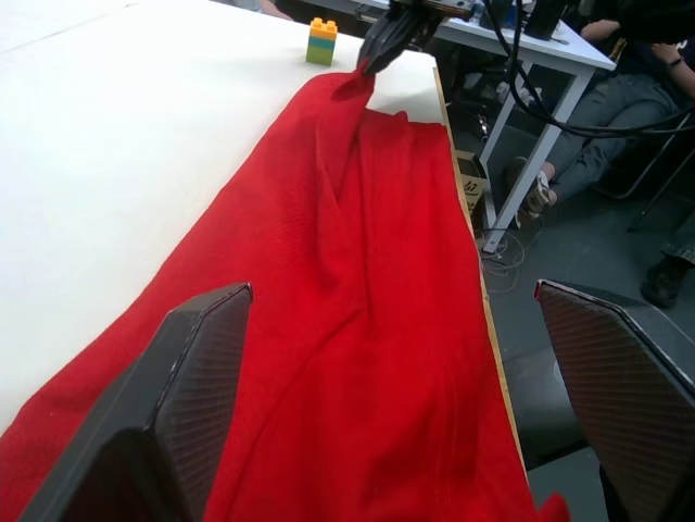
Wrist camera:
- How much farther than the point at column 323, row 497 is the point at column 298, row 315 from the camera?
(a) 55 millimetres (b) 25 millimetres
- a
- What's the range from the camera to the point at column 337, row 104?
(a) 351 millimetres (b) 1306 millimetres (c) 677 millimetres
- a
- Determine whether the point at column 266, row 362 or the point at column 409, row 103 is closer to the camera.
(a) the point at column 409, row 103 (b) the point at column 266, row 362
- b
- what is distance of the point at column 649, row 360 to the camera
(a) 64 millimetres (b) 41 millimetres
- a
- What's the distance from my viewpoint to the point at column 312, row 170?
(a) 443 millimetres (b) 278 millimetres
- b
